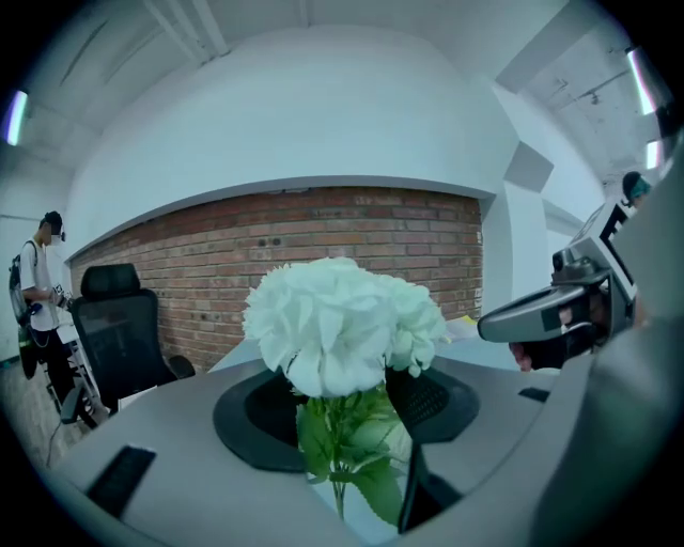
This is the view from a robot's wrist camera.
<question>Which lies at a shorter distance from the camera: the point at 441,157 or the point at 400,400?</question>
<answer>the point at 400,400</answer>
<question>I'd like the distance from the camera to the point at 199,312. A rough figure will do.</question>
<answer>27 inches</answer>
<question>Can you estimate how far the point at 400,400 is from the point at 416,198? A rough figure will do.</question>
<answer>33 inches</answer>
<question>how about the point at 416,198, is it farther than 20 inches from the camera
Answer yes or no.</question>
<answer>yes</answer>
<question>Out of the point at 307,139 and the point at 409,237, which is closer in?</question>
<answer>the point at 307,139</answer>
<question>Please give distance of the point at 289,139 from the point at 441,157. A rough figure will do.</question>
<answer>26 inches</answer>
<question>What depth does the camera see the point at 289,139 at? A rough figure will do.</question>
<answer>21 inches</answer>
